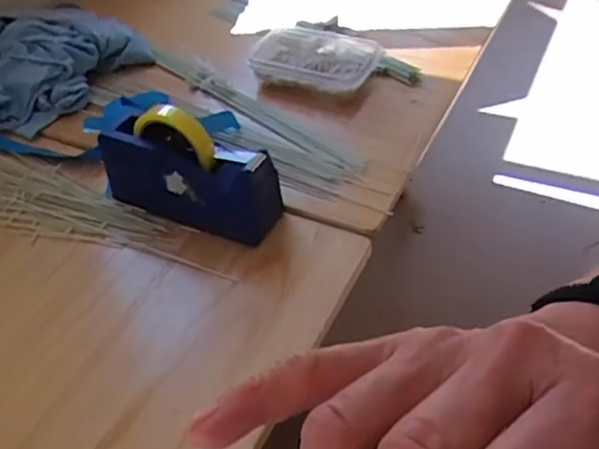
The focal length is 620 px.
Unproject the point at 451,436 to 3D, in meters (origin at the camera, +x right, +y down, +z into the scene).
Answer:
(0.035, 0.049, 0.145)

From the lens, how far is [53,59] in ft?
2.981

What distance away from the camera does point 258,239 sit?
2.261 ft

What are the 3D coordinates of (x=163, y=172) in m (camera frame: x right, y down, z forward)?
(-0.150, -0.057, 0.688)

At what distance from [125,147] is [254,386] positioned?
22.16 inches

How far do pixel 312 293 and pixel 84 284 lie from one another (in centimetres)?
24.9

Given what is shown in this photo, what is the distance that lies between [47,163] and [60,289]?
0.702ft

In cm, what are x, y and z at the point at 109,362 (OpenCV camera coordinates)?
(-19.3, 14.0, 63.4)

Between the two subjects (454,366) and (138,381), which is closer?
(454,366)

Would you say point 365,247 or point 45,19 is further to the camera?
point 45,19

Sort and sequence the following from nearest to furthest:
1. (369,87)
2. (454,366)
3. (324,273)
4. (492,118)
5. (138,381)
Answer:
(454,366) < (138,381) < (324,273) < (369,87) < (492,118)

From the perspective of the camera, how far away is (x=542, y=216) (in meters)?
1.446

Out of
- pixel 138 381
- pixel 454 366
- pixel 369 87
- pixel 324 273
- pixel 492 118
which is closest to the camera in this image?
pixel 454 366

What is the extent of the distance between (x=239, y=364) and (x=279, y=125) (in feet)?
1.120

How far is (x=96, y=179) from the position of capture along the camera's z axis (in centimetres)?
79.1

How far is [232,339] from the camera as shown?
2.164ft

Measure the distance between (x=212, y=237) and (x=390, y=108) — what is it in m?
0.367

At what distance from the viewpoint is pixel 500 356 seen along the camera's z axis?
166 mm

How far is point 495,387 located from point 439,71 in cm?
88.3

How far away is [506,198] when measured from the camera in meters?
1.433

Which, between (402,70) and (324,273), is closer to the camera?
(324,273)

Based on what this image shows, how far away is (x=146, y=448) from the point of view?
0.607m

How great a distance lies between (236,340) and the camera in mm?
660
